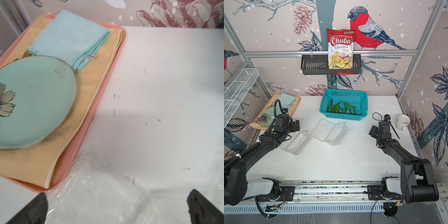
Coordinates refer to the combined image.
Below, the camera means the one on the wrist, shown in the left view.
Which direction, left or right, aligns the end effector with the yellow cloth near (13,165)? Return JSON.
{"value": "left"}

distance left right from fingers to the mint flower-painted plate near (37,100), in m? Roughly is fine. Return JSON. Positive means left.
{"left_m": 0.15}

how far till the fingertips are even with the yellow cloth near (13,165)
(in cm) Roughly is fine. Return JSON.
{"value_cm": 10}

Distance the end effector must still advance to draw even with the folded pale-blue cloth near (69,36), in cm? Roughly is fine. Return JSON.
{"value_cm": 32}

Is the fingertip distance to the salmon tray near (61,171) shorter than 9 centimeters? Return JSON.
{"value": false}

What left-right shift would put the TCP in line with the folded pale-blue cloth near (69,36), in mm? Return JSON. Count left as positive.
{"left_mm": 110}

